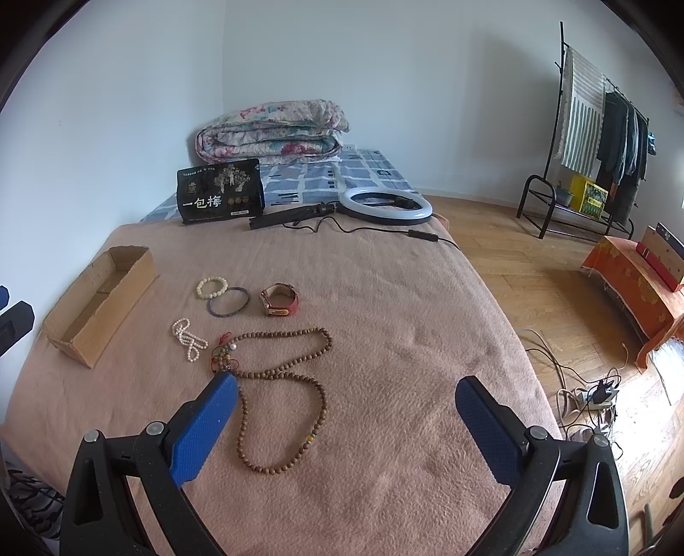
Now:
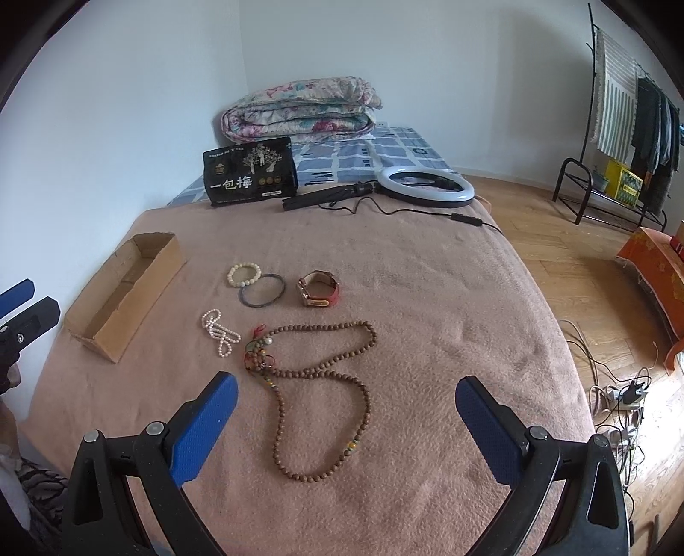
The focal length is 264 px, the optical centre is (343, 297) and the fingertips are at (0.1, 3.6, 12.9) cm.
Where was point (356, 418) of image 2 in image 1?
[314, 415]
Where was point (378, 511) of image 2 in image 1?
[338, 501]
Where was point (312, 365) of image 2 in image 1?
[272, 367]
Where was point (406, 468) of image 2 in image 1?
[363, 460]
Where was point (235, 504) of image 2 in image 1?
[203, 499]
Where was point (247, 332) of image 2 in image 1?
[214, 339]
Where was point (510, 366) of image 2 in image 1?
[462, 366]
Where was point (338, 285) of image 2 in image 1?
[297, 296]
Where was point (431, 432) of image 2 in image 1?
[385, 427]
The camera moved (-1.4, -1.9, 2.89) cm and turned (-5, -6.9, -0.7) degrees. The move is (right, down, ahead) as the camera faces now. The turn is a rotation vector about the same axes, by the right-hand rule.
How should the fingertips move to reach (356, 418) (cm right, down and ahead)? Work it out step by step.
Match in image 1: (314, 415)
Lens distortion: small
Corrected for the turn = (314, 415) rotated by (5, 6.9, 0.7) degrees = (345, 388)
Parallax in y = 388 − 418 = -30 px
Pixels from centre = 388 − 297 = 91 px
Depth = (focal length × move down − pixels from centre × move ahead) / parallax = (264 × (-1.9) − 91 × 2.89) / (-30) = (-501.6 − 262.99) / (-30) = -764.59 / (-30) = 25.5 cm
Right of the camera ≈ 1.4 cm
Down from the camera ≈ 12.7 cm
Offset = (right, down, depth) − fingertips = (1.4, 12.7, 25.5) − (0.1, 3.6, 12.9) = (1.3, 9.1, 12.6) cm
Between the fingers? no
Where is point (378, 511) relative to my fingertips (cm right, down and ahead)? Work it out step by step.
Match in image 1: (338, 501)
Lens distortion: too large to triangulate
Depth ≈ 17.9 cm
Right of the camera ≈ 3.1 cm
Down from the camera ≈ 19.4 cm
Offset = (right, down, depth) − fingertips = (3.1, 19.4, 17.9) − (0.1, 3.6, 12.9) = (3.0, 15.8, 5.0) cm
Between the fingers? no
